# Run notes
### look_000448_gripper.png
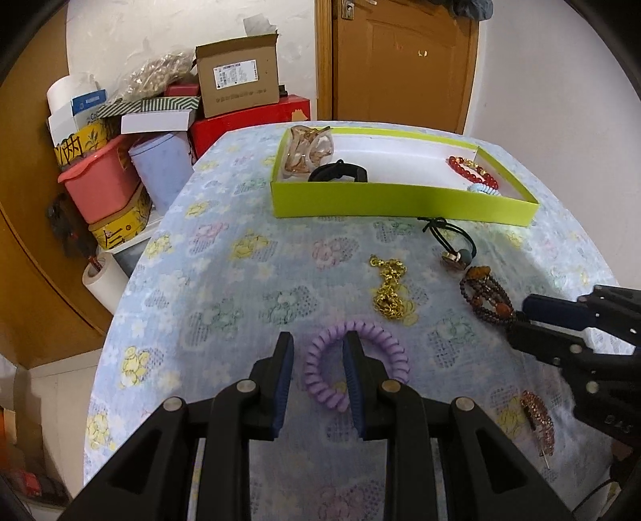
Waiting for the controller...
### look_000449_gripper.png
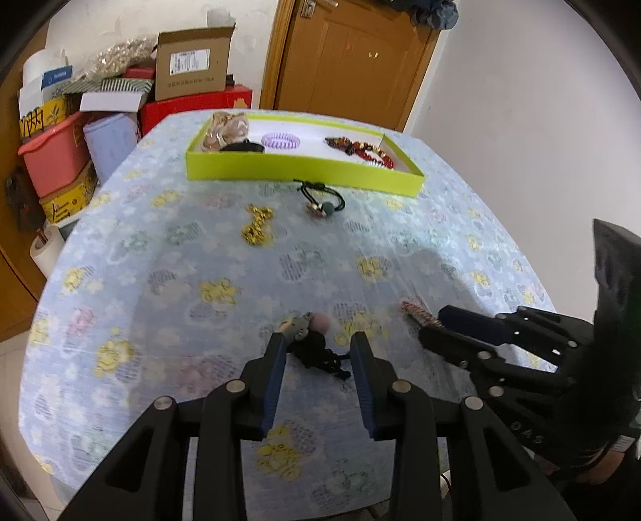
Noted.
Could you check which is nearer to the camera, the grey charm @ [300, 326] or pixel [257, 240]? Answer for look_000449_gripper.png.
I'd say the grey charm @ [300, 326].
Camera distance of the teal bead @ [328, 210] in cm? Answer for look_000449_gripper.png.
Estimated at 22.0 cm.
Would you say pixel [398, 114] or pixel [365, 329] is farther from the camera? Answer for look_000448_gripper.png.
Pixel [398, 114], it's more distant.
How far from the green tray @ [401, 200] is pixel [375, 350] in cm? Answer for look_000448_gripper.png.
roughly 12.3 cm
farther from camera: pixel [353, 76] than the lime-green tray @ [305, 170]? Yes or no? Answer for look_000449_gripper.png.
yes
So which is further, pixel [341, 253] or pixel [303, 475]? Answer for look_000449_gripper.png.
It's pixel [341, 253].
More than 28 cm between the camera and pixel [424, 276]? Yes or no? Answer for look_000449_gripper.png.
no
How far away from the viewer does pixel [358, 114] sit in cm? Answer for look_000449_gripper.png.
It's roughly 109.3 cm from the lens.
